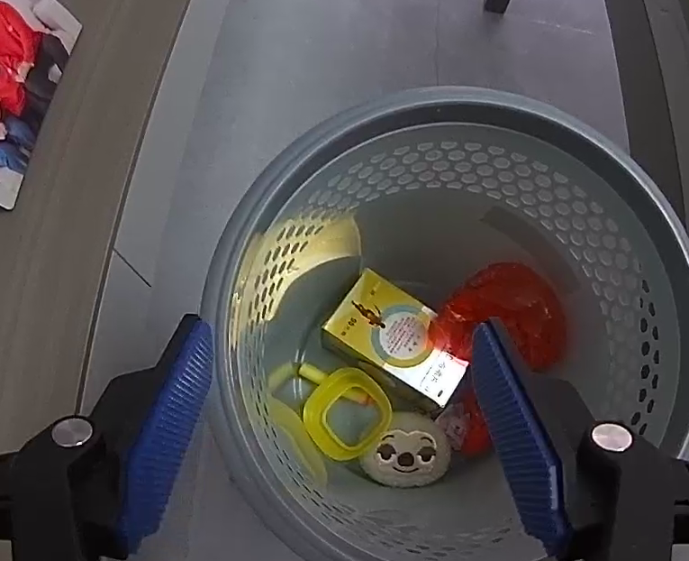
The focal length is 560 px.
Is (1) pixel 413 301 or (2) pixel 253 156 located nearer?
(1) pixel 413 301

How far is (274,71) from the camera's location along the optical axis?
1.09m

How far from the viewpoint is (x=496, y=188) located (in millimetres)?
342

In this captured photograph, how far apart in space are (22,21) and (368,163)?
0.56 metres

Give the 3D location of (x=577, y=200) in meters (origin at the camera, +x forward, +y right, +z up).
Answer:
(0.311, 0.141, 0.045)

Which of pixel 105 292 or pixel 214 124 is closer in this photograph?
pixel 105 292

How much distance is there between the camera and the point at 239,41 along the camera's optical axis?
3.643 feet

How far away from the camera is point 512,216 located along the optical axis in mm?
361

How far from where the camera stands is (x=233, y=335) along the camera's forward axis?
0.799ft

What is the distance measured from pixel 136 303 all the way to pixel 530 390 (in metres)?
0.65

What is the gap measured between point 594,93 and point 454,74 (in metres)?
0.34

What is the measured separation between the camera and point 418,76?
3.639 ft

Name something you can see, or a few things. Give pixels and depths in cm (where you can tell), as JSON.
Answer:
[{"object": "yellow plastic ring", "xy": [342, 409]}, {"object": "red crumpled wrapper", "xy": [512, 305], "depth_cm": 37.9}, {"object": "grey perforated trash basket", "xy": [630, 234], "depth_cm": 29.0}, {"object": "yellow box", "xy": [388, 332], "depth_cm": 43.3}, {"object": "long low cabinet", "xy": [54, 215], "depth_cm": 58.0}, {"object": "round beige face toy", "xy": [405, 454], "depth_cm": 43.5}]

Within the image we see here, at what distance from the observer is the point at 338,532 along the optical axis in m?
0.23

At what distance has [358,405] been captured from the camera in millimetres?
458

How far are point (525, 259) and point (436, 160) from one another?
116 mm

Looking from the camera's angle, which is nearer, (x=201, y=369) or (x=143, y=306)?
(x=201, y=369)

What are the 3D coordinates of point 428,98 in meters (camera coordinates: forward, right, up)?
(0.273, 0.044, 0.093)
